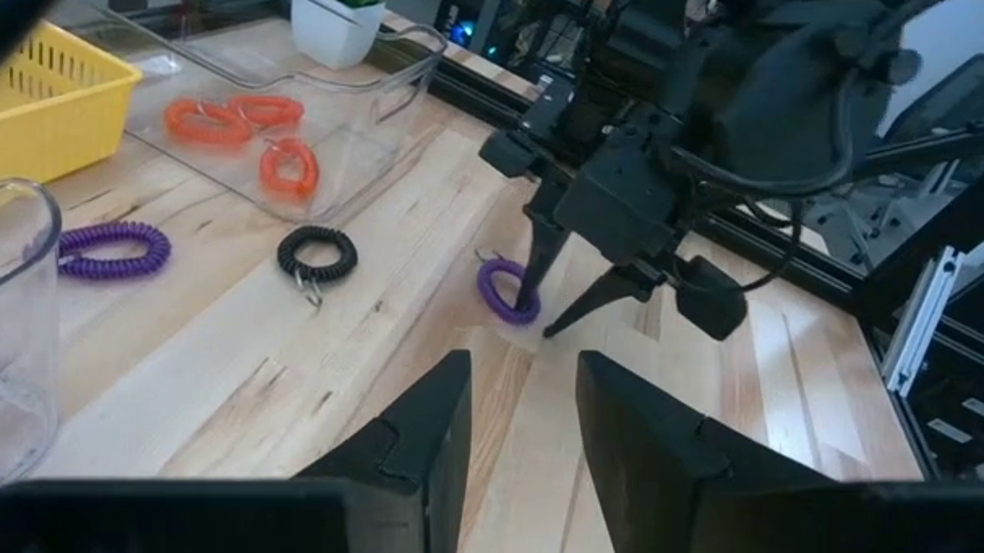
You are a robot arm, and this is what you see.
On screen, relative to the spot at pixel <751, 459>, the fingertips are higher.
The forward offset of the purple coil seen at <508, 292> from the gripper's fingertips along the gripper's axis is 269 mm.
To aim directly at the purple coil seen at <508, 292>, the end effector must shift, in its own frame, down.
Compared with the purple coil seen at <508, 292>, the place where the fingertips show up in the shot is lower.
